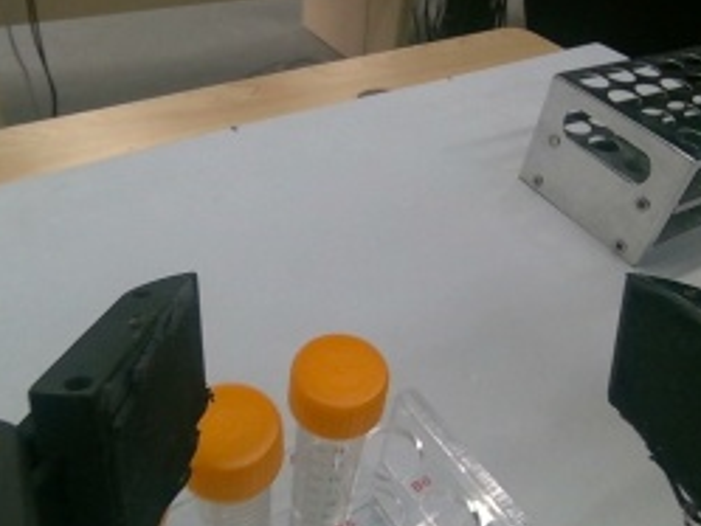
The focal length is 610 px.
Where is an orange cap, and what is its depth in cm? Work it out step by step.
Location: (339, 367)
Endpoints: (339, 336), (339, 437)
Span in the image = 437 - 336 = 101 px
Physical span ≈ 2.2 cm
Distance from the camera = focal length * physical span / span in the image = 610 * 2.2 / 101 = 13.3 cm
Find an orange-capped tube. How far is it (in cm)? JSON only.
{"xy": [240, 431], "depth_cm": 11.5}
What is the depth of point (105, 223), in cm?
34.1
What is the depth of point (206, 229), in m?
0.34
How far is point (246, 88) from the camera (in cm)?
51.2
